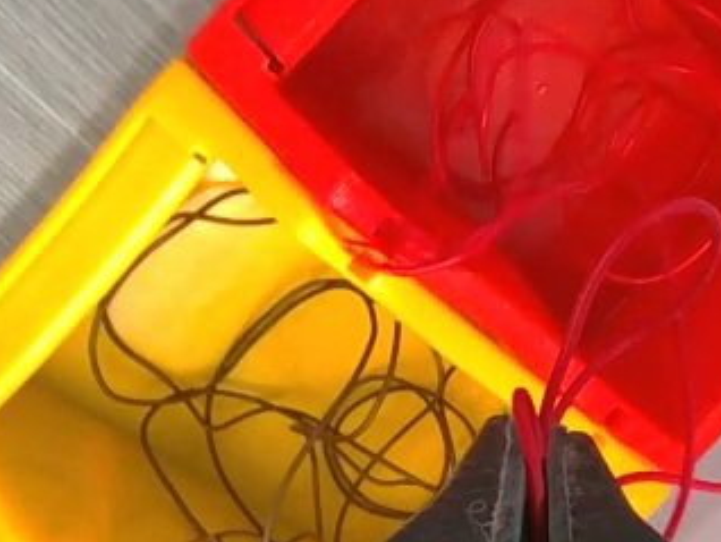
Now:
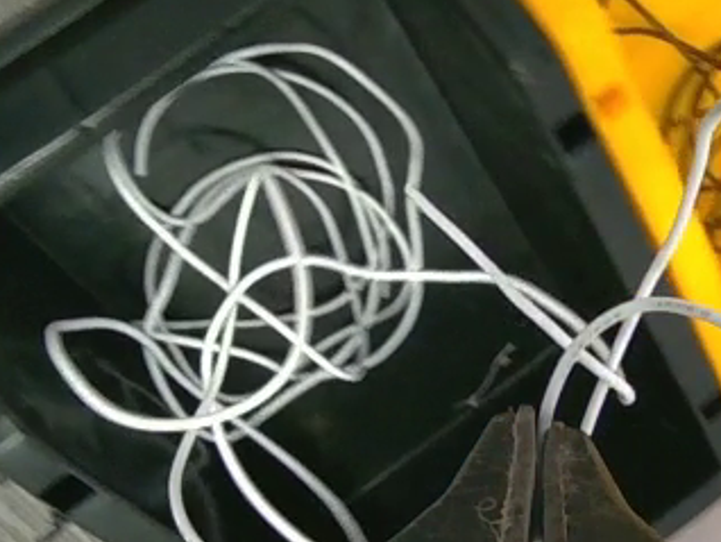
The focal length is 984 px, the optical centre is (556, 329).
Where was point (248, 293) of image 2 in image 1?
out of view
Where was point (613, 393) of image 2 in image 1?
out of view
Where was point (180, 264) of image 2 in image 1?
out of view
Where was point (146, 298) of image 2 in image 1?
out of view
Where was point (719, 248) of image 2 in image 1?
out of view
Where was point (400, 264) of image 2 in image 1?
out of view
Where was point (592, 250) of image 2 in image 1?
out of view
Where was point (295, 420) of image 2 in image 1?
out of view
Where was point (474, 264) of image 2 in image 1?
out of view
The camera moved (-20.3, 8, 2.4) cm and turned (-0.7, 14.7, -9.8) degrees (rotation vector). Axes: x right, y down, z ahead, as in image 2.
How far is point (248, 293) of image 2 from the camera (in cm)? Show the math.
Same point in image 1: out of view, so can't triangulate
Estimated depth ≈ 24.4 cm
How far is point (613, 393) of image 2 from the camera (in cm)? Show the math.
Same point in image 1: out of view, so can't triangulate
Estimated depth ≈ 26.3 cm
